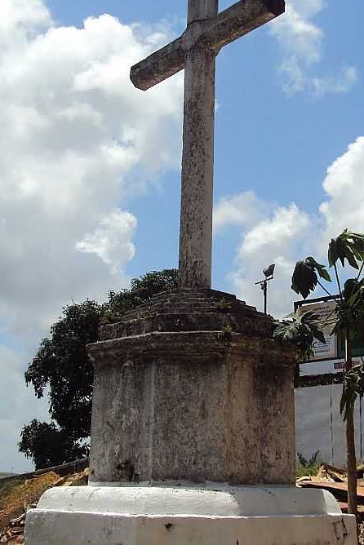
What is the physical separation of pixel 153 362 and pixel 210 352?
1.21ft

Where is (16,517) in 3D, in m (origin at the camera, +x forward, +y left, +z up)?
(11.07, 2.70, -4.00)

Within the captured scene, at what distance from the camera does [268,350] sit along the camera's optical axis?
4.37 m

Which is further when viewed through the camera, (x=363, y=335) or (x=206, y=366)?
(x=363, y=335)

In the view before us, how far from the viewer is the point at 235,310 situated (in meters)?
4.39

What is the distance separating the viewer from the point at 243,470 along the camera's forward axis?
13.5 feet

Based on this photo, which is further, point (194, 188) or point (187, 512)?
point (194, 188)

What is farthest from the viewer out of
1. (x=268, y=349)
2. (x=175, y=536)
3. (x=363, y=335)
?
(x=363, y=335)

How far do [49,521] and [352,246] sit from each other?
10.4 feet

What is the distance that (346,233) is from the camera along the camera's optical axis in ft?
18.4

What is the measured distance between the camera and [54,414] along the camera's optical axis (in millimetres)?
20706

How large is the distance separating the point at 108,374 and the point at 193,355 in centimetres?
71

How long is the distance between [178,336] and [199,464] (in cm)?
77

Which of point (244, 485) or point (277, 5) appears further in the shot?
point (277, 5)

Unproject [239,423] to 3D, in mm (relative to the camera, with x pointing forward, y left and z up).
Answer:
(4157, -356, -936)

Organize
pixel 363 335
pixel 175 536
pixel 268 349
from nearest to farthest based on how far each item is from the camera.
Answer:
pixel 175 536 < pixel 268 349 < pixel 363 335

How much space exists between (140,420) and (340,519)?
1468 mm

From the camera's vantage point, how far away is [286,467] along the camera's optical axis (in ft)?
14.5

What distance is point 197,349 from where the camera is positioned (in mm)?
4104

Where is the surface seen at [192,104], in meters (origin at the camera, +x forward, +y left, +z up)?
(4.99, -0.08, 1.25)

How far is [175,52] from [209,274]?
73.8 inches

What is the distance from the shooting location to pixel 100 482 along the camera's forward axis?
4.35 metres

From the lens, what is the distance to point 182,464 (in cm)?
403
